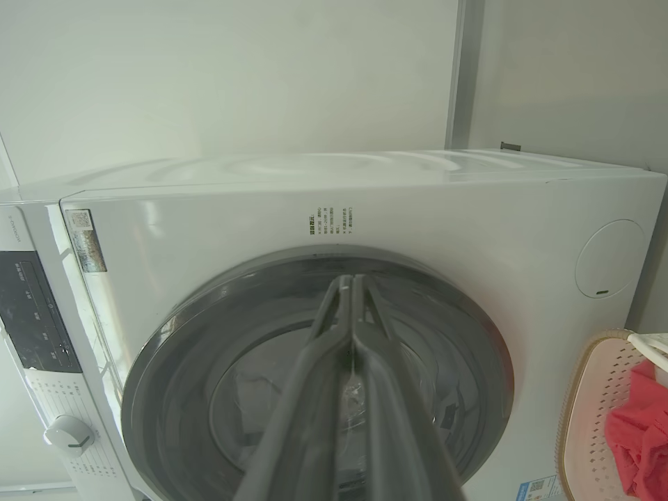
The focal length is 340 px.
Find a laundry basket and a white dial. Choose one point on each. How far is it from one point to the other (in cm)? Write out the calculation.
Laundry basket: at (584, 458), depth ≈ 48.2 cm
White dial: at (68, 435), depth ≈ 43.5 cm
Gap in the image plane ≈ 71.0 cm
Depth gap = 48.2 - 43.5 = 4.7 cm
Total distance = √(gap in the image plane² + depth gap²) = √(71.0² + 4.7²) = 71.2 cm
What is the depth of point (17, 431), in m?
0.957
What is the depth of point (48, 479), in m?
1.050
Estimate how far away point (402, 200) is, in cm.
38.1
